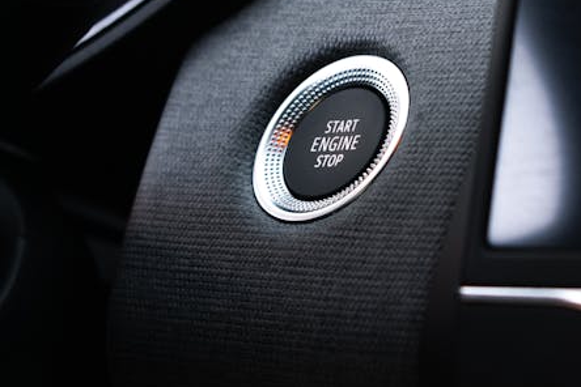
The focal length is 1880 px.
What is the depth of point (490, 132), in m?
0.314
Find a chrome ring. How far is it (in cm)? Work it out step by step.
Pixel: (300, 107)
Opposite edges: (263, 208), (390, 62)
Apparent size = sqrt((390 - 263)**2 + (208 - 62)**2) = 194 px
Real size ~ 4.1 cm
Depth = focal length * real size / apparent size = 1880 * 4.1 / 194 = 39.7 cm
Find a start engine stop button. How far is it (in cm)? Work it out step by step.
Pixel: (331, 137)
Opposite edges: (266, 211), (394, 64)
Apparent size = sqrt((394 - 266)**2 + (211 - 64)**2) = 195 px
Real size ~ 4.1 cm
Depth = focal length * real size / apparent size = 1880 * 4.1 / 195 = 39.5 cm
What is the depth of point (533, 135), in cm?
31.2
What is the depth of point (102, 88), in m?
0.456
